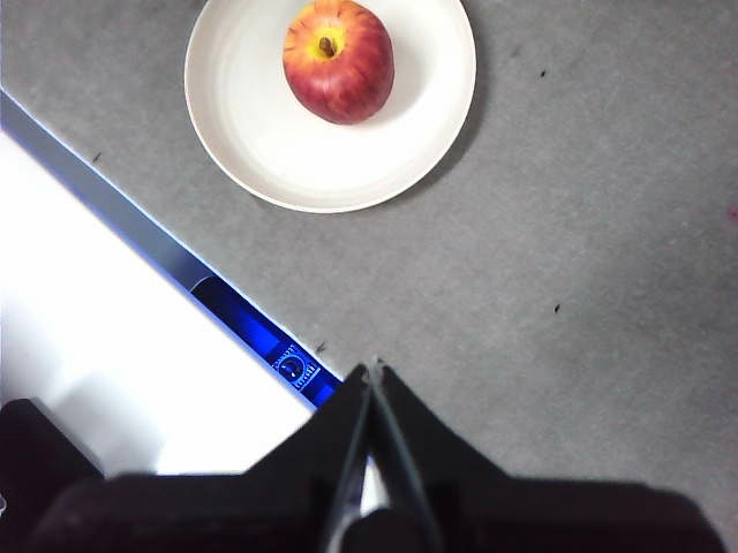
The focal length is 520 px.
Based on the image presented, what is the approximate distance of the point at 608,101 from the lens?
1.190 ft

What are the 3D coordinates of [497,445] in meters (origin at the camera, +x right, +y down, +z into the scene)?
(0.078, 0.112, 0.343)

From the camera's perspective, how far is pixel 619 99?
362mm

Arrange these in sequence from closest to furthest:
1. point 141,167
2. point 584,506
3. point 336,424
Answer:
point 584,506 → point 336,424 → point 141,167

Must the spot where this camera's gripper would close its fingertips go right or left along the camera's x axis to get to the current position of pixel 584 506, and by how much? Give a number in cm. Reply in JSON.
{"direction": "right", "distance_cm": 2.2}

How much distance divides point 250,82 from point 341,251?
143mm

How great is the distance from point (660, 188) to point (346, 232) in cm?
21.5

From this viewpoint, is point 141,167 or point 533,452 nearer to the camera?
point 533,452

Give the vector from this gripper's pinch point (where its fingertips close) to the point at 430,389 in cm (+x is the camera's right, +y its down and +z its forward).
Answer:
(3.5, 5.2, 21.6)

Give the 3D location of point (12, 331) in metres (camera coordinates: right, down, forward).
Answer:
(-0.255, 0.039, 0.363)

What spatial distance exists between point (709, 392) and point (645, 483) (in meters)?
0.072

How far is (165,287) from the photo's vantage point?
1.183 feet

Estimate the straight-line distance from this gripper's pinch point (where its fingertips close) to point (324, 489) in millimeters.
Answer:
65

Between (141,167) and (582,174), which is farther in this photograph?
(141,167)

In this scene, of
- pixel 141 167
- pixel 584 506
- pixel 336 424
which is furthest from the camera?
pixel 141 167

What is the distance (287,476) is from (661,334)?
1.093 feet

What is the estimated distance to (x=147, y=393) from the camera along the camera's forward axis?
1.159ft

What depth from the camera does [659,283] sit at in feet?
1.135

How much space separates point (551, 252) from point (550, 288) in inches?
0.96

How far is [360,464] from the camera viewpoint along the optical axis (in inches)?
4.11

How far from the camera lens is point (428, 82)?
1.213 feet

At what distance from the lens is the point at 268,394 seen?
0.349 metres

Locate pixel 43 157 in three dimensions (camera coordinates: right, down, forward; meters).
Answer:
(-0.249, -0.088, 0.388)

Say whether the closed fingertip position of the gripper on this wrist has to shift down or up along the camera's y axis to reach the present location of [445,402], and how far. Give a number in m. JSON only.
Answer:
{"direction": "down", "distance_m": 0.060}

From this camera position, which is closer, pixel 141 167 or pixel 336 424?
pixel 336 424

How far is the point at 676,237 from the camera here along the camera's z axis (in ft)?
1.143

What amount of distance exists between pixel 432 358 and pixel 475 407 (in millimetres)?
42
